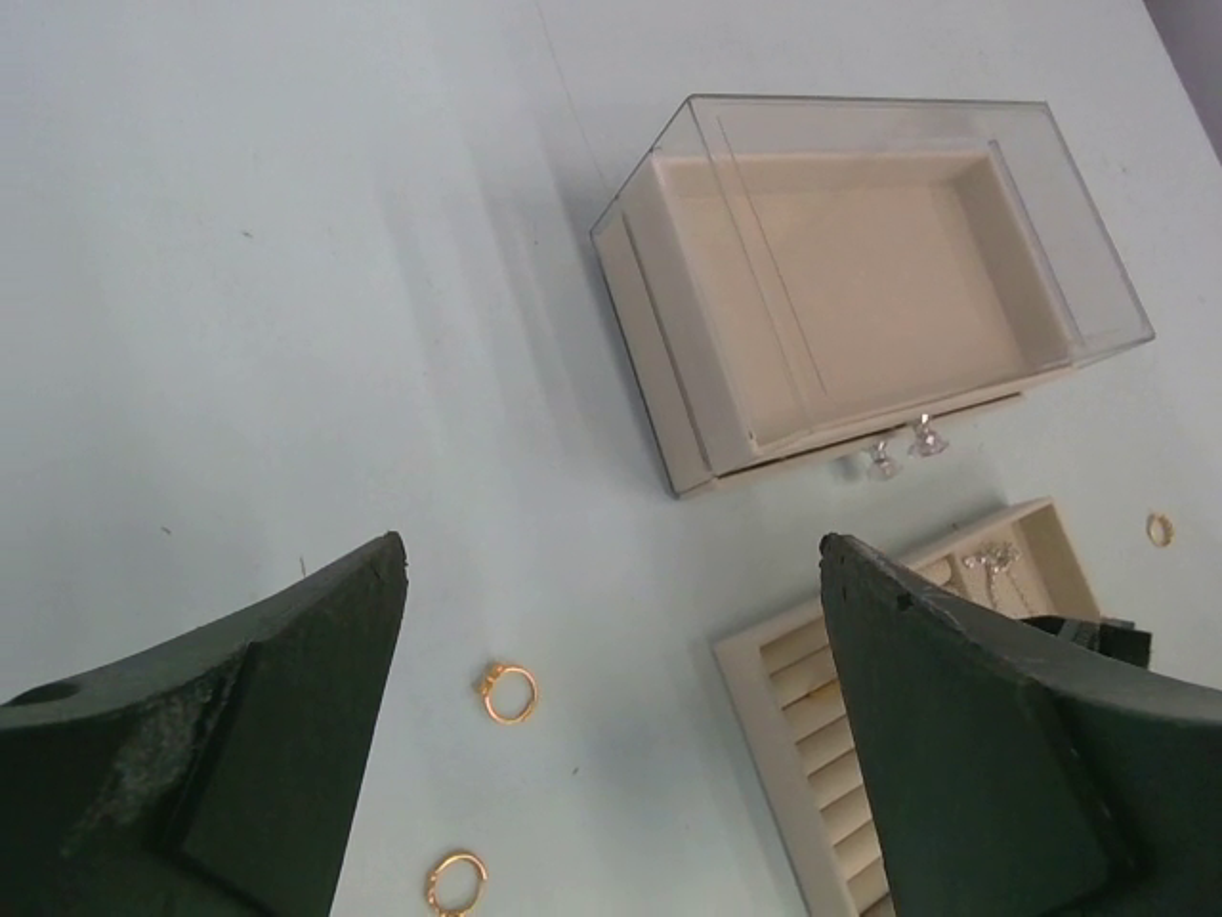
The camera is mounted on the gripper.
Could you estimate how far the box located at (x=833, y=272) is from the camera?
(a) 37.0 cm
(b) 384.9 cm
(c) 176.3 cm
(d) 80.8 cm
a
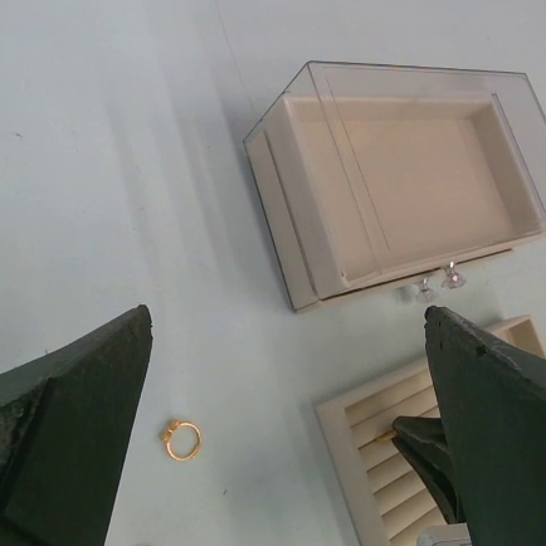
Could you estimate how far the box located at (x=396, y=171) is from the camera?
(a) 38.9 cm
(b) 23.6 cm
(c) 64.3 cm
a
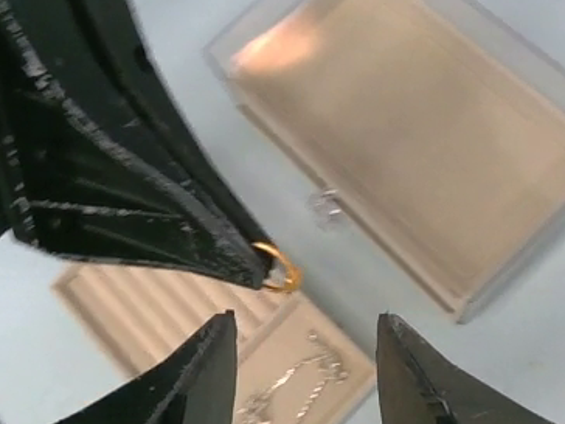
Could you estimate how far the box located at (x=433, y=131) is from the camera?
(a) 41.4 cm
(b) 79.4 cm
a
